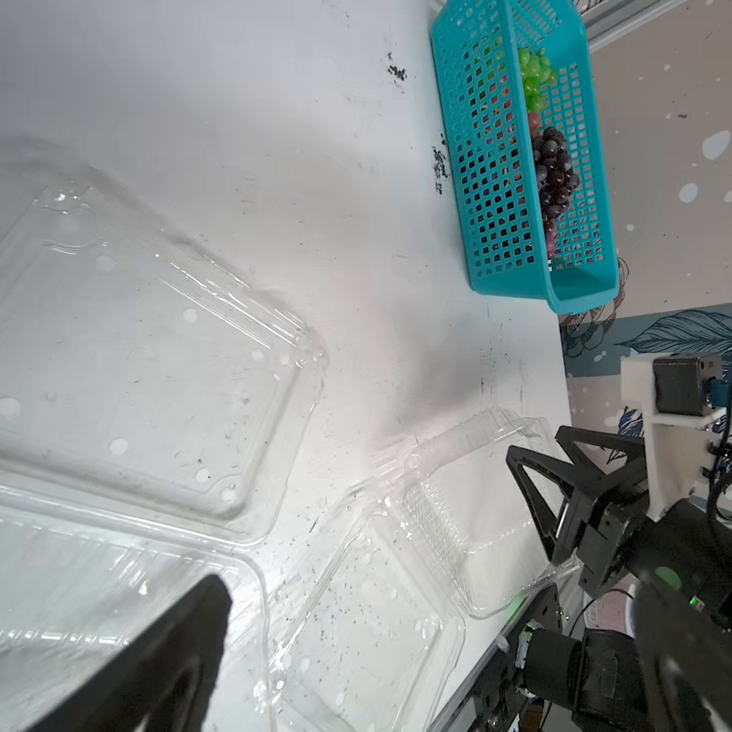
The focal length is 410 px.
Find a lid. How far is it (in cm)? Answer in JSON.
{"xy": [61, 349], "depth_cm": 19.3}
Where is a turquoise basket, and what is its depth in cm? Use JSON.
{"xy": [480, 32], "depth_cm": 40.1}
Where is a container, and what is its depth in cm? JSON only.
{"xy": [427, 552], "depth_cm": 37.9}
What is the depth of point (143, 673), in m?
0.07
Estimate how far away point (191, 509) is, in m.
0.23
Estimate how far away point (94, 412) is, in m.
0.20
